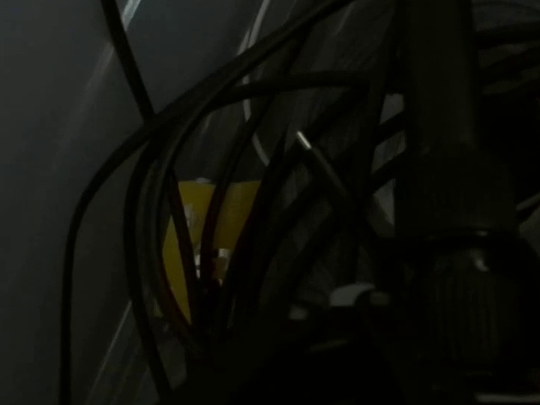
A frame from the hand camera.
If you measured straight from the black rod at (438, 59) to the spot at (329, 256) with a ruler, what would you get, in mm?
87 mm.

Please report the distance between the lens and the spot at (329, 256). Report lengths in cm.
21.5 cm.

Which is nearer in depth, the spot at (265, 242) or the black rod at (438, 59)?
The black rod at (438, 59).

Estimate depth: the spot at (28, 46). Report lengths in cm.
21.4 cm.

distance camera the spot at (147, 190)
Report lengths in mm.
265 mm.

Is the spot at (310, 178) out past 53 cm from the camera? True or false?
False.

